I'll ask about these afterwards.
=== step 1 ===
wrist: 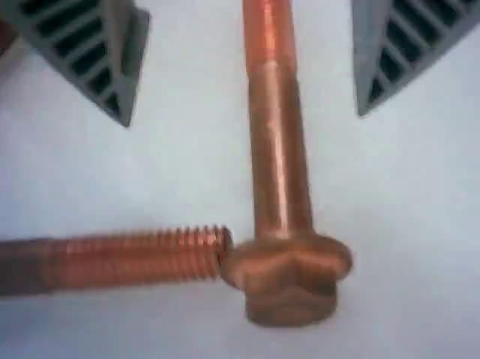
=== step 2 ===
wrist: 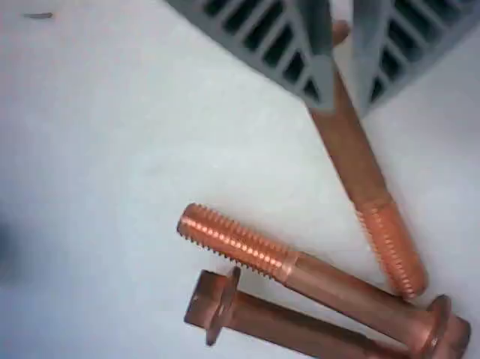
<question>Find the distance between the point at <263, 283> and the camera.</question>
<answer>Approximately 16.0 cm.</answer>
